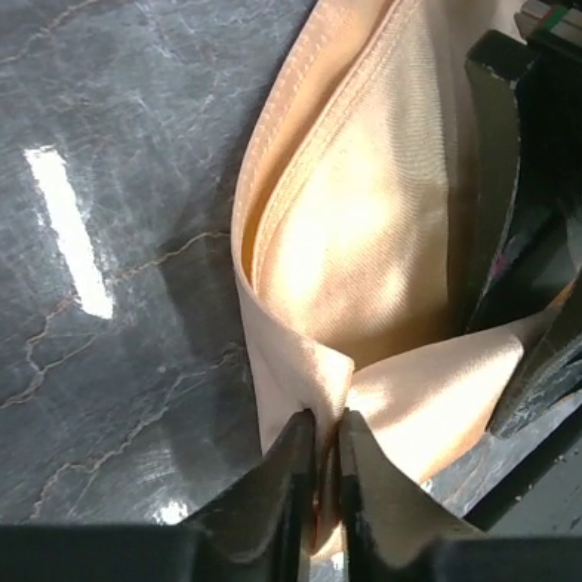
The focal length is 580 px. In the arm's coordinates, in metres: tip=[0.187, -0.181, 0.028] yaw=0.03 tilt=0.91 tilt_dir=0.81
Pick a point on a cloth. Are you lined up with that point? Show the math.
Cloth: pixel (359, 190)
Going straight down, the gripper lands at: (269, 398)
Gap right in the image ≈ 0.033 m
Gap up in the image ≈ 0.057 m
Image right, in the arm's axes = (cos(yaw), sin(yaw)) = (cos(0.03), sin(0.03)) = (1.000, 0.030)
Image up, in the arm's axes = (-sin(yaw), cos(yaw)) = (-0.030, 1.000)
Move = gap right × image right + gap up × image up = 0.033 × (1.000, 0.030) + 0.057 × (-0.030, 1.000) = (0.031, 0.058) m
Goal = tip + move = (0.187, -0.181) + (0.031, 0.058) = (0.218, -0.123) m
Length of the move = √(0.031² + 0.058²) = 0.066 m
Lined up (within 0.02 m)? 0.066 ≥ 0.02, so no
